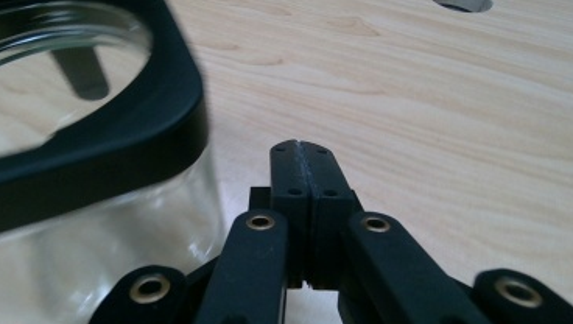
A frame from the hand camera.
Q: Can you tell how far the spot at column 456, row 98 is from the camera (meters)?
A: Its depth is about 0.201 meters.
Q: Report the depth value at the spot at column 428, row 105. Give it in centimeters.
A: The camera is 19.6 centimeters from the spot at column 428, row 105.
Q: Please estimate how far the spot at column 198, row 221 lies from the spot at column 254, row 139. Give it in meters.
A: Roughly 0.054 meters in a straight line.
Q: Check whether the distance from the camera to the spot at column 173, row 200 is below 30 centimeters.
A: Yes
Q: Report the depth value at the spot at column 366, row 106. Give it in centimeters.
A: The depth is 19.2 centimeters.
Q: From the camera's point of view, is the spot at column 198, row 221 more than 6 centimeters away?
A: Yes
